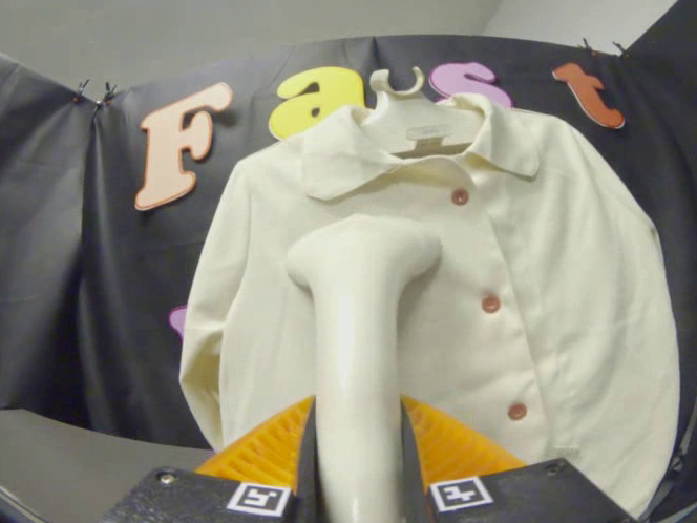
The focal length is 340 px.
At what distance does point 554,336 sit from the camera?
0.230 m

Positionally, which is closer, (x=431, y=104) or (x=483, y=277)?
(x=483, y=277)

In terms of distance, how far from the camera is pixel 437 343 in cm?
23.4

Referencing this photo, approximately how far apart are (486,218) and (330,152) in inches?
5.78

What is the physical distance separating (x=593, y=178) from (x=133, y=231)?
79.2 centimetres

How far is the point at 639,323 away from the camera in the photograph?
0.223m

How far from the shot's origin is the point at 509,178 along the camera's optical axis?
278 mm

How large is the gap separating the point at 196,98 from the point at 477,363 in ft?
2.710

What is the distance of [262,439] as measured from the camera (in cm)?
10.4

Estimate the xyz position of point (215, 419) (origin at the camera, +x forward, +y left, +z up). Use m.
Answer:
(0.229, 0.105, -0.142)

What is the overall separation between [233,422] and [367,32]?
243.8 centimetres

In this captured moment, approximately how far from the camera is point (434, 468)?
0.084 m

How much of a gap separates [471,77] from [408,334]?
795 millimetres

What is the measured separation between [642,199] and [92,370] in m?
1.291

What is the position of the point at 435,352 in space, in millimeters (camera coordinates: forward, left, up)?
(232, -61, -75)

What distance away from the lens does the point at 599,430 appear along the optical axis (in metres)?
0.197

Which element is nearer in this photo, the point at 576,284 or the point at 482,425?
the point at 482,425

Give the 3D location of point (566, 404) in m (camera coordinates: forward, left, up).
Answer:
(0.207, -0.168, -0.131)

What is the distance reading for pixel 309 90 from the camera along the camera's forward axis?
0.694 m

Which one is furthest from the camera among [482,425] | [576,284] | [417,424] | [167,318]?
[167,318]

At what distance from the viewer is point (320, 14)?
1.563 m

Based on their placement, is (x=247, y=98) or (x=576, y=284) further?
(x=247, y=98)

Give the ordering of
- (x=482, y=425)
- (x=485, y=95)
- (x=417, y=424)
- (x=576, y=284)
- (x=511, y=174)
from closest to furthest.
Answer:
(x=417, y=424), (x=482, y=425), (x=576, y=284), (x=511, y=174), (x=485, y=95)
